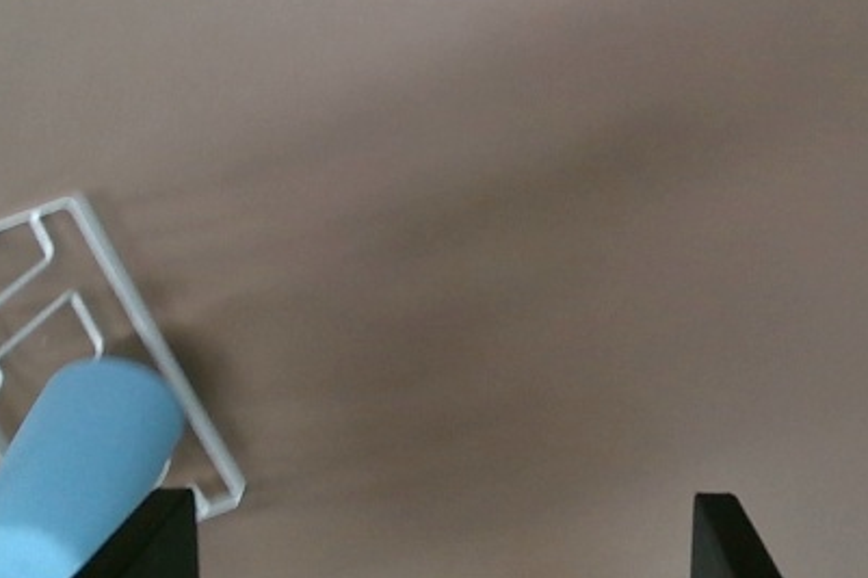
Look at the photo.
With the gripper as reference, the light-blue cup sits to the left.
